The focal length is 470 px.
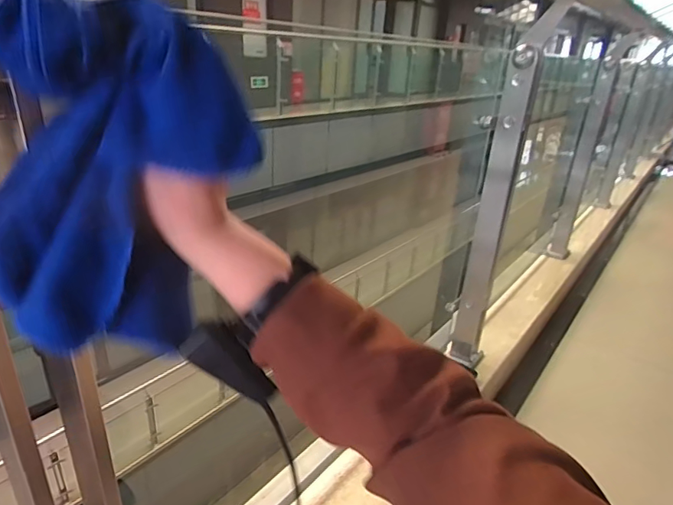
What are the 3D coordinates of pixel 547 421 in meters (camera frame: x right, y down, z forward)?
(0.750, 0.605, 1.687)

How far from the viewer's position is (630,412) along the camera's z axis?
1.503m

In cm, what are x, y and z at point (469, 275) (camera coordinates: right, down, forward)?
(35.9, 6.7, 129.6)

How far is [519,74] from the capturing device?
3.494 feet

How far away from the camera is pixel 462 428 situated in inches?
11.00

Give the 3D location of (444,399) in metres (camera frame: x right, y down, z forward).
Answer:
(0.066, 0.091, 0.287)

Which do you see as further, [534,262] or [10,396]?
[534,262]

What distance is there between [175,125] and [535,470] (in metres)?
0.280

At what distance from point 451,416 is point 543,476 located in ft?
0.184

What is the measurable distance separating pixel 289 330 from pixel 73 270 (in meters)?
0.135

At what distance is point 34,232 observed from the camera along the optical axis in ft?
0.883

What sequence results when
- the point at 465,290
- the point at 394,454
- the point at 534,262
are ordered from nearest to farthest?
the point at 394,454, the point at 465,290, the point at 534,262

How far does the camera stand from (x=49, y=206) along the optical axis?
271mm

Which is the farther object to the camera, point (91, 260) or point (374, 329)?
point (374, 329)

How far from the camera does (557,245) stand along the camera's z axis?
2080mm

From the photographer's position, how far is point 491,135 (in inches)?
43.71

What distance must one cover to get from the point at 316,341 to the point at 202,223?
0.337ft

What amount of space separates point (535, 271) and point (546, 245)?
7.32 inches

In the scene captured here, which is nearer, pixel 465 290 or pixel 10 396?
pixel 10 396

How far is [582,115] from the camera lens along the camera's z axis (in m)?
1.930

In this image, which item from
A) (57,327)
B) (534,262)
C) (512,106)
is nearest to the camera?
(57,327)

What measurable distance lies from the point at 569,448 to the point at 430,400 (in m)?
1.684

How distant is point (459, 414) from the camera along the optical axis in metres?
0.285
